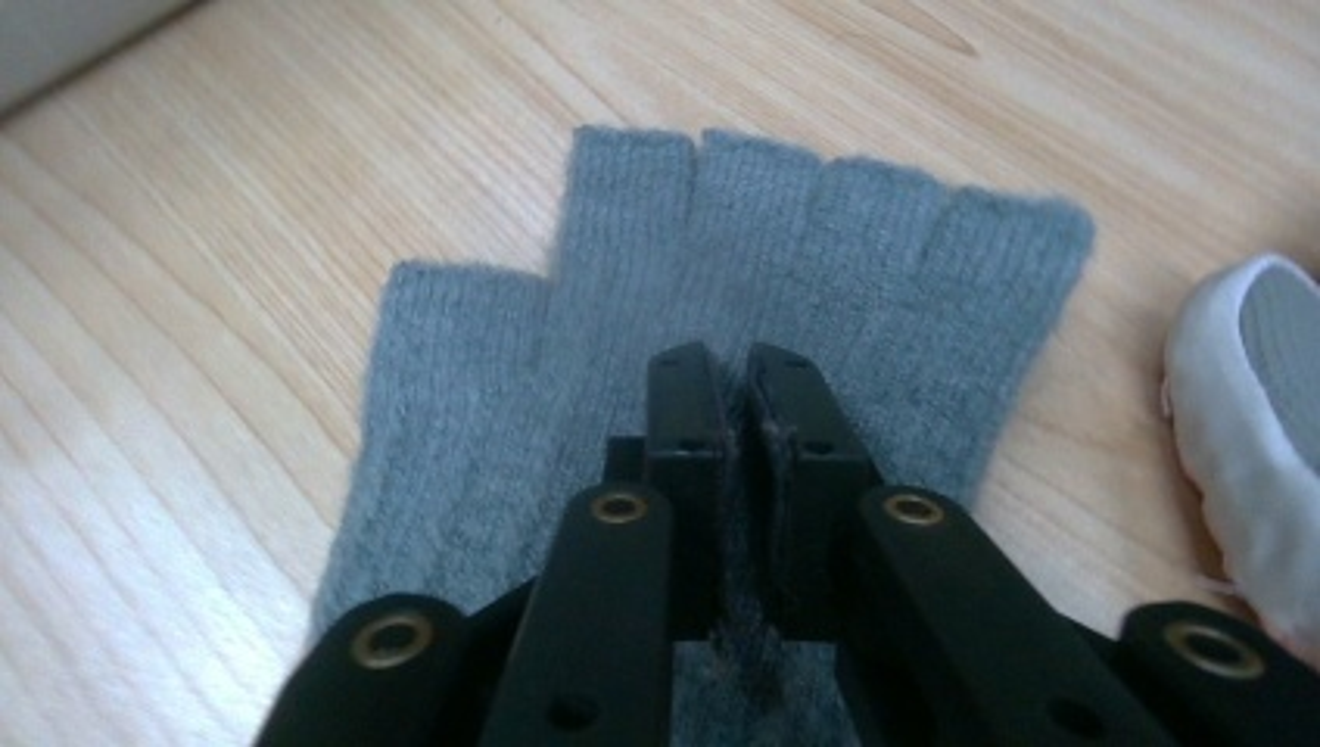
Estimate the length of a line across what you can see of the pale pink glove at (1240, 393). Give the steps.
Physical size ≈ 5.1 cm
Endpoints: (1240, 266), (1240, 596)
Size in the image = 596 − 266 = 330 px
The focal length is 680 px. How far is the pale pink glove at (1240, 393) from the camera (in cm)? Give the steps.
Distance = focal length × physical size / size in the image = 680 × 5.1 / 330 = 10.5 cm
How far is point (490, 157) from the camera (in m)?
0.140
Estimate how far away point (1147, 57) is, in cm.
15.6
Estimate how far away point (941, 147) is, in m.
0.144
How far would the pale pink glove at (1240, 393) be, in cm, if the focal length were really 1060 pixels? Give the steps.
Distance = focal length × physical size / size in the image = 1060 × 5.1 / 330 = 16.4 cm
